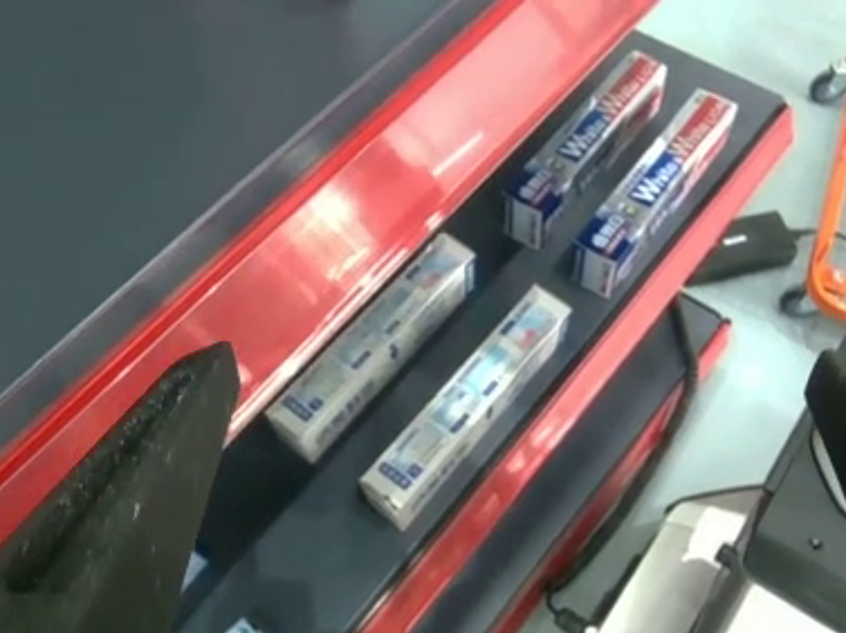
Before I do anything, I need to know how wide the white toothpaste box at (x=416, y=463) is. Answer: ~2.0 inches
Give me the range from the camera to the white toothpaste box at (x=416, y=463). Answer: ~22.7 inches
